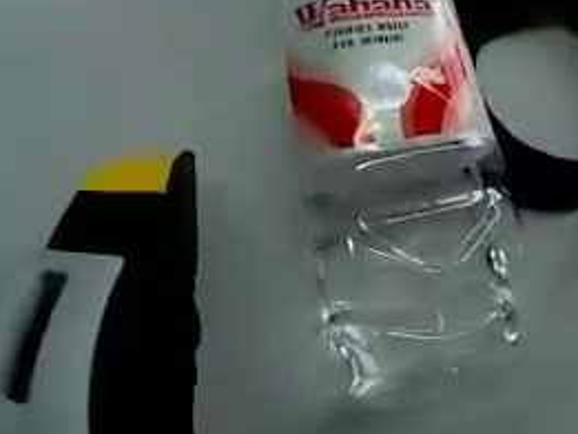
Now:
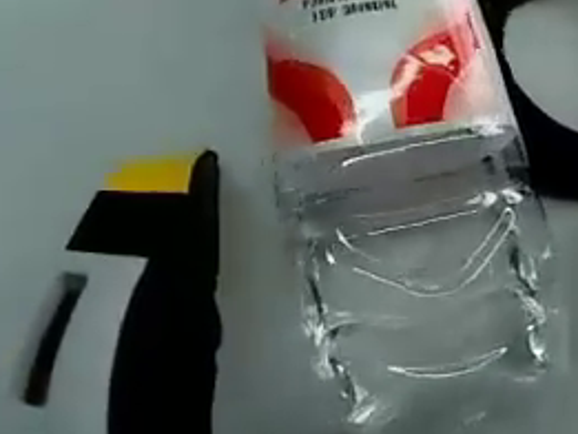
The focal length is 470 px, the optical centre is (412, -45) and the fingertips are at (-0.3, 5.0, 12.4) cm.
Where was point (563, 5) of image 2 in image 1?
[530, 42]
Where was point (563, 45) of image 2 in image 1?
[529, 76]
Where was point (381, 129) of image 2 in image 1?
[392, 139]
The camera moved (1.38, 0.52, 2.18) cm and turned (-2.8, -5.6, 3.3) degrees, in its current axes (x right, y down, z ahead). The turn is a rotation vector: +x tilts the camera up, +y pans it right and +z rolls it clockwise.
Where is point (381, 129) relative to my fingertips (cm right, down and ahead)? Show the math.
Same point in image 1: (392, 139)
Lens distortion: small
With the camera's turn undone = (392, 139) rotated by (2.8, 5.6, -3.3) degrees = (448, 113)
Disparity in x = 448 − 381 = 67 px
Pixels from centre = 448 − 412 = 36 px
Depth = (focal length × move right − pixels from centre × move ahead) / disparity = (470 × 1.38 − 36 × 2.18) / 67 = (648.6 − 78.48) / 67 = 570.12 / 67 = 8.5 cm
Right of the camera ≈ -0.6 cm
Down from the camera ≈ 3.3 cm
Offset = (right, down, depth) − fingertips = (-0.6, 3.3, 8.5) − (-0.3, 5.0, 12.4) = (-0.3, -1.7, -3.9) cm
Between the fingers? maybe
